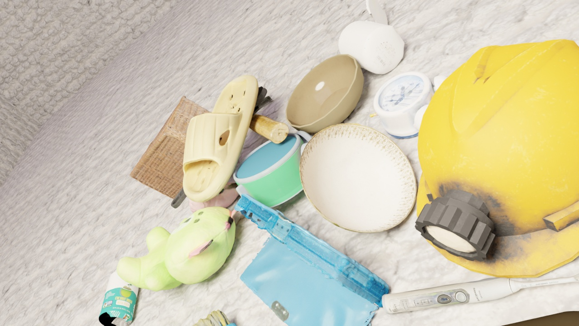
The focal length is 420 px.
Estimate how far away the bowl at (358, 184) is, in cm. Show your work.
Edges: (300, 177), (415, 177)
Real span ≈ 14.3 cm
Apparent span = 415 − 300 = 115 px
Distance = focal length × real span ÷ apparent span = 420 × 14.3 ÷ 115 = 52.2 cm
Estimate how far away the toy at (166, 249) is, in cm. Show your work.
Edges: (117, 275), (235, 229)
Real span ≈ 20.3 cm
Apparent span = √((235 − 117)² + (275 − 229)²) = 127 px
Distance = focal length × real span ÷ apparent span = 420 × 20.3 ÷ 127 = 67.1 cm
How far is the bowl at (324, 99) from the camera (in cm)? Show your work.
Edges: (292, 126), (357, 61)
Real span ≈ 15.6 cm
Apparent span = √((357 − 292)² + (126 − 61)²) = 92 px
Distance = focal length × real span ÷ apparent span = 420 × 15.6 ÷ 92 = 71.2 cm
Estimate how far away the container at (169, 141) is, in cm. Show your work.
Edges: (202, 107), (151, 188)
Real span ≈ 19.5 cm
Apparent span = √((202 − 151)² + (188 − 107)²) = 96 px
Distance = focal length × real span ÷ apparent span = 420 × 19.5 ÷ 96 = 85.3 cm
